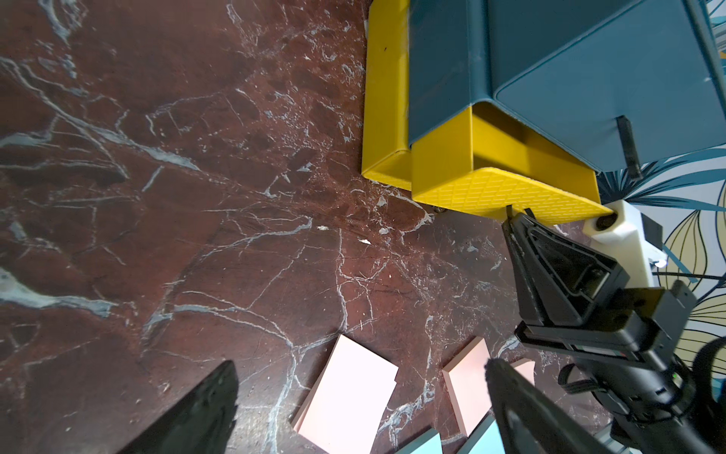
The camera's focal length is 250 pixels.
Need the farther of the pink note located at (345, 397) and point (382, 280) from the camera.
point (382, 280)
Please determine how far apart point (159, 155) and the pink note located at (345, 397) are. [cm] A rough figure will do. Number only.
24
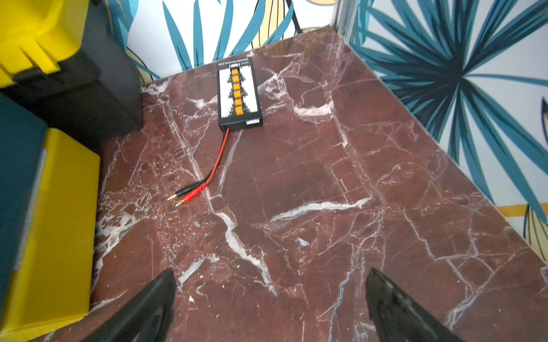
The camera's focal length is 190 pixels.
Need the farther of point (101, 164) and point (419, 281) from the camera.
point (101, 164)
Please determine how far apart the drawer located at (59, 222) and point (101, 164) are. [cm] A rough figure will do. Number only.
12
